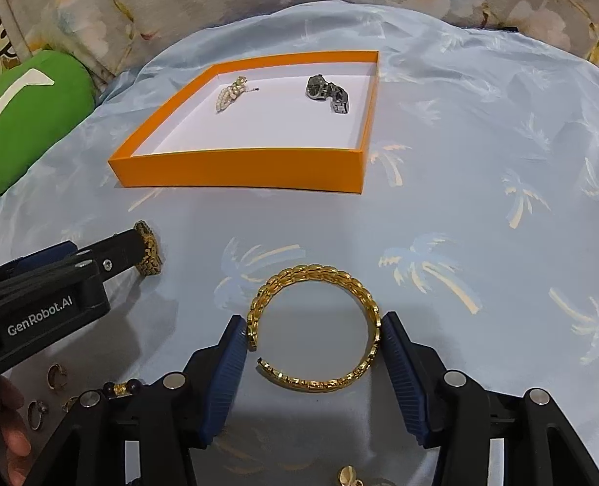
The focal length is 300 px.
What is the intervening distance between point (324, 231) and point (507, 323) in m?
0.107

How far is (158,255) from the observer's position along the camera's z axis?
0.168 metres

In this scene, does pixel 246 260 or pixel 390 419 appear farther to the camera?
pixel 246 260

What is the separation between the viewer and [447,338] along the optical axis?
0.115m

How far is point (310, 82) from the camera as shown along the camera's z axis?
0.880ft

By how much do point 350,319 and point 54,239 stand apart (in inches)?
10.41

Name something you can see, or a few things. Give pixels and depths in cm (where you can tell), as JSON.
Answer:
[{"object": "orange box", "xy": [239, 169], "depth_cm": 18.7}, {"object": "dark metal watch", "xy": [327, 91], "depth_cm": 26.2}, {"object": "gold cuff bracelet", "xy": [315, 327]}]

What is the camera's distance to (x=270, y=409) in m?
0.109

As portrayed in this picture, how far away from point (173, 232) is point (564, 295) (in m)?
0.235

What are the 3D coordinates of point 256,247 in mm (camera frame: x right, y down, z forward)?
(-24, 2, 166)

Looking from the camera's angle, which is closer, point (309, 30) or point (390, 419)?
point (390, 419)

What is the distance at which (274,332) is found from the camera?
5.17 inches

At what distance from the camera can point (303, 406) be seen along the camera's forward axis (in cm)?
10.8

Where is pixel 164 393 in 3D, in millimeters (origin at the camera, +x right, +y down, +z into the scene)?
(-34, 37, 63)

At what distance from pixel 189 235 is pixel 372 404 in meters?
0.142

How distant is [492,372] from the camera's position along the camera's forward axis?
0.100 metres

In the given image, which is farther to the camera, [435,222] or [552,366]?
[435,222]

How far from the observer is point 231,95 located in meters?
0.303
